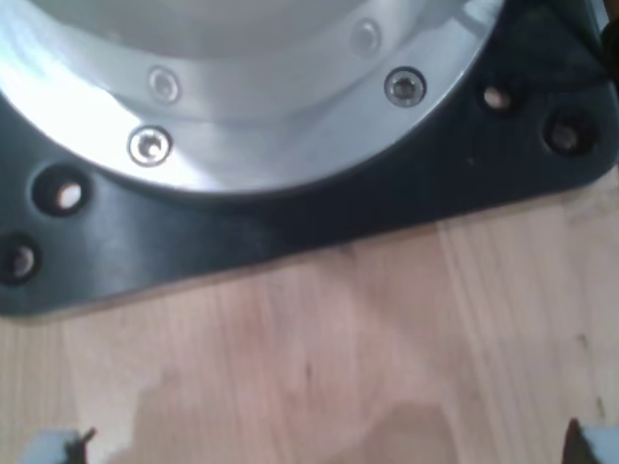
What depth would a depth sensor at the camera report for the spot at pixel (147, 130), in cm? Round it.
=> About 17 cm.
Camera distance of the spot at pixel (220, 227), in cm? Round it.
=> The camera is 18 cm from the spot at pixel (220, 227).
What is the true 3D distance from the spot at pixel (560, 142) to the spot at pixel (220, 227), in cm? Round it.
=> I'd say 8 cm.
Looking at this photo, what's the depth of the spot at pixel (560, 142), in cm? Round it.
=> I'd say 18 cm.
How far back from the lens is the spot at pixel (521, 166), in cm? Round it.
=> Estimated at 18 cm.
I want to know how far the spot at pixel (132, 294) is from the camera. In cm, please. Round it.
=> Depth: 18 cm.
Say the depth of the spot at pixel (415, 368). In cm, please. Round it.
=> Around 18 cm.
